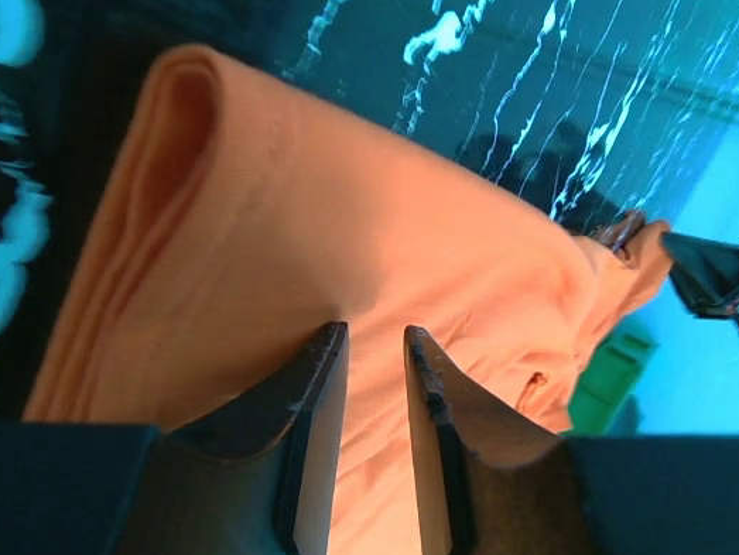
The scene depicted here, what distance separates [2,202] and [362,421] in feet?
0.435

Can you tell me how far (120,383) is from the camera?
96mm

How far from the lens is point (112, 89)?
2.91 inches

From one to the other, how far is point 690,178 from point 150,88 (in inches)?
28.29

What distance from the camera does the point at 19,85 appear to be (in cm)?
6.5

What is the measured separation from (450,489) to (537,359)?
26.8cm

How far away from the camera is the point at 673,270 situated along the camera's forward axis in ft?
1.759

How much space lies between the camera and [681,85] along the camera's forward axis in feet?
1.181

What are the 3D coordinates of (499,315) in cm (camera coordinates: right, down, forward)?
(5.6, 1.6, 23.6)

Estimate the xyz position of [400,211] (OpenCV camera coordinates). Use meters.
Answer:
(0.008, -0.017, 0.138)

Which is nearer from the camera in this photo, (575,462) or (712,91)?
(575,462)

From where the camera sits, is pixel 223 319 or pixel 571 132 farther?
pixel 571 132

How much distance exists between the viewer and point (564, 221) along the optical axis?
0.286m

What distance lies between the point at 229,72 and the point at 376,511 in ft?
0.697

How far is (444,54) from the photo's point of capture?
0.425ft

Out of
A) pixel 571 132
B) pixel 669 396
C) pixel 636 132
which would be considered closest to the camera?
pixel 571 132

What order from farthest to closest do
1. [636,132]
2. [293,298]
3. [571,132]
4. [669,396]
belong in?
[669,396] → [636,132] → [571,132] → [293,298]

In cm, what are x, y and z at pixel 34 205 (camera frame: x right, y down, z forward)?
(-4.5, -1.0, 7.4)

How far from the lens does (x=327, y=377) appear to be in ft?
0.357

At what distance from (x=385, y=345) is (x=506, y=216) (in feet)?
0.212

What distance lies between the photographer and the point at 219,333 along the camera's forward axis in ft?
0.359

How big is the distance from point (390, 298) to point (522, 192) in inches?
3.54

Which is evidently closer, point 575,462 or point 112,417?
point 575,462
